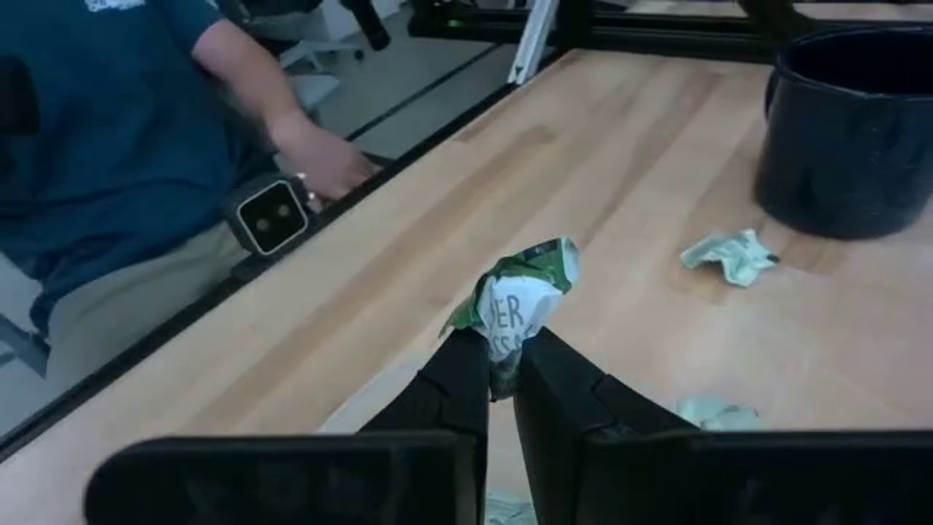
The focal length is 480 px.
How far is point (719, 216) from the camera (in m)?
0.305
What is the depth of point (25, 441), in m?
0.274
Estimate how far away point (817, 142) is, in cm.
25.0
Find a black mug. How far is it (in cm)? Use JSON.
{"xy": [843, 183], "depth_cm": 25.3}
